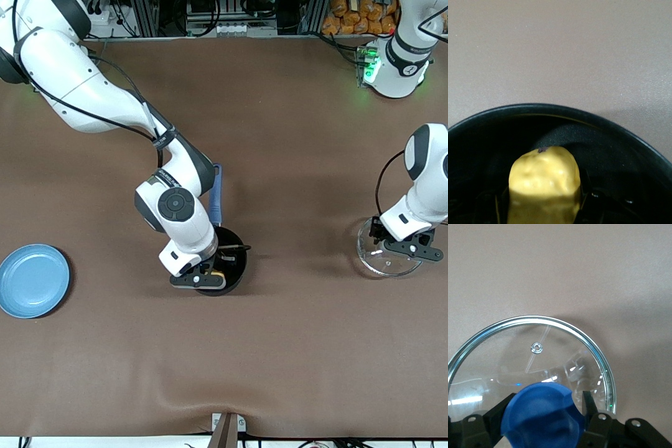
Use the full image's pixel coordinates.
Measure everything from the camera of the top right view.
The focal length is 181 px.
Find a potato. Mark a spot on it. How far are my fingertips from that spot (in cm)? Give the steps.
Where the fingertips would meet: at (548, 178), depth ≈ 16.4 cm
Potato: at (544, 184), depth ≈ 11.1 cm
Ahead = object depth − fingertip depth = 11.1 − 16.4 = -5.3 cm
Right of the fingertips ≈ 0.1 cm
Down from the fingertips ≈ -1.6 cm
Distance = √(ahead² + right² + down²) = √((-5.3)² + 0.1² + (-1.6)²) = 5.5 cm
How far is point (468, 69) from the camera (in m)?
0.184
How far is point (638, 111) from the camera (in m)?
0.157
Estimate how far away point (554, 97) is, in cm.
16.9
